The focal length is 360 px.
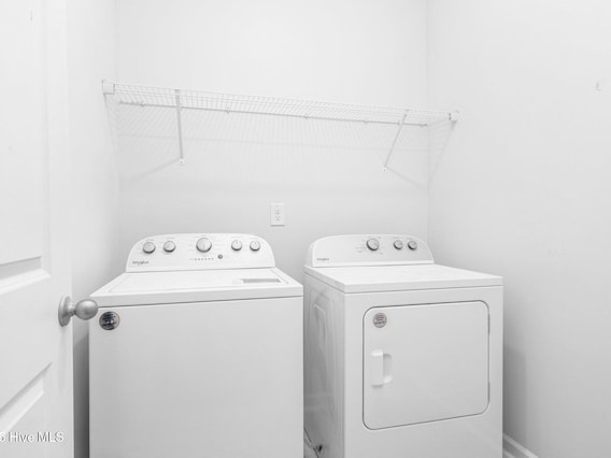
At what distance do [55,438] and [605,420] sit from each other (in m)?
1.61

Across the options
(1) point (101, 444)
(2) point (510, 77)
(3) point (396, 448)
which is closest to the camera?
(1) point (101, 444)

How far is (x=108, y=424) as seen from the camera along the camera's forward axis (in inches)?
41.6

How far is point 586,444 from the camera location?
1.25 meters

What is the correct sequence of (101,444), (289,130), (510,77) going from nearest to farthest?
(101,444) < (510,77) < (289,130)

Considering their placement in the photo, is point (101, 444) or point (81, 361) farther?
point (81, 361)

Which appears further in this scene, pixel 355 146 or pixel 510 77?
pixel 355 146

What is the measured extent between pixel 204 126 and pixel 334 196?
31.6 inches

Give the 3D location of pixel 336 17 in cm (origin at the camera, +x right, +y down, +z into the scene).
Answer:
(18, -122, 206)

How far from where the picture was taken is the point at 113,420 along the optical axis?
106 centimetres

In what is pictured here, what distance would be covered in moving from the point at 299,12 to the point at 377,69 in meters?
0.54

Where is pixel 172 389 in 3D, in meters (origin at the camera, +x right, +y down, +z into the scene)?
(-0.40, 0.49, 1.09)

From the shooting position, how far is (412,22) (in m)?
2.18

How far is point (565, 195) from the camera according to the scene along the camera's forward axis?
4.34 ft

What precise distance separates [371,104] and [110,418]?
1937 millimetres

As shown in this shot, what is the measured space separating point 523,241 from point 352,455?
1086mm

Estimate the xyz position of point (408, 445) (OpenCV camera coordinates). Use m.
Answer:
(0.37, 0.78, 1.29)

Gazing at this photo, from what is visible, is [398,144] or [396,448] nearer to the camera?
[396,448]

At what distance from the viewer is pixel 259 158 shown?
1977mm

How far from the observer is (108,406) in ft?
3.47

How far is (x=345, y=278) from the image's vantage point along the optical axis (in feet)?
4.53

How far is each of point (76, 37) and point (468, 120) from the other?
1.73 m

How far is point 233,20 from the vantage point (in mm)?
1927
